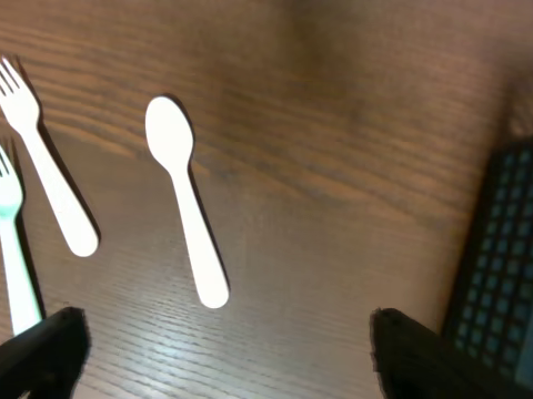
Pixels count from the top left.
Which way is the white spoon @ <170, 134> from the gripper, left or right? Left.
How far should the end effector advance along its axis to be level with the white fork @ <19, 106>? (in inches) Roughly 8.2 inches.
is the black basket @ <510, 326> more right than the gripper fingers Yes.
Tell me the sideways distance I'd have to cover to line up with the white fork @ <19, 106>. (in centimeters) Left: 15.8 centimeters.
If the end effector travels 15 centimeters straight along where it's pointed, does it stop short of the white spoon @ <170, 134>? Yes.
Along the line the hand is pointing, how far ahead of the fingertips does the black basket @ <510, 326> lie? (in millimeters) Roughly 80 millimeters.
